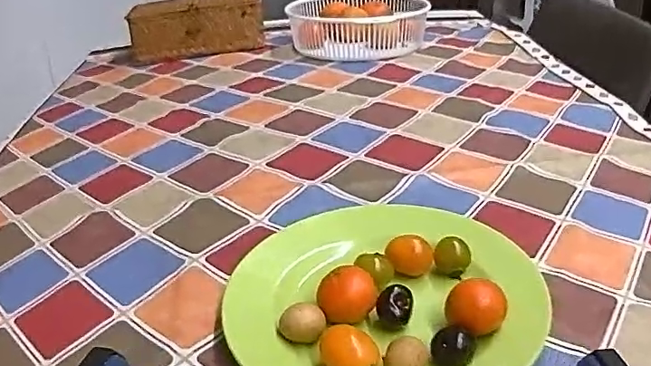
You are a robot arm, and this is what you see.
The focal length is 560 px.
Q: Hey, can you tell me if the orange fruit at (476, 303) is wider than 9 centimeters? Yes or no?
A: no
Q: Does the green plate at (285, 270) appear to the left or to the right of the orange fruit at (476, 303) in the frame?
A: left
